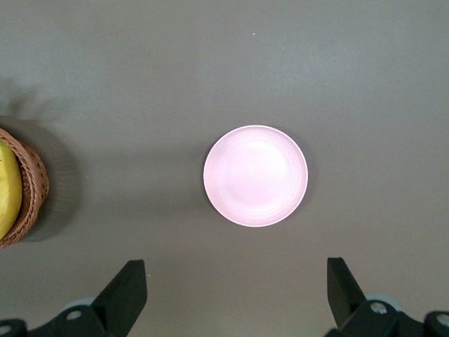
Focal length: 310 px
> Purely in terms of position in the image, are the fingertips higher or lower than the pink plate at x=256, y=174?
lower
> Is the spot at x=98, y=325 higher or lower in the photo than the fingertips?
lower
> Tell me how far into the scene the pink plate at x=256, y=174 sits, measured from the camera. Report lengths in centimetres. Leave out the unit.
59.9
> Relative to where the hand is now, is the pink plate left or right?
right
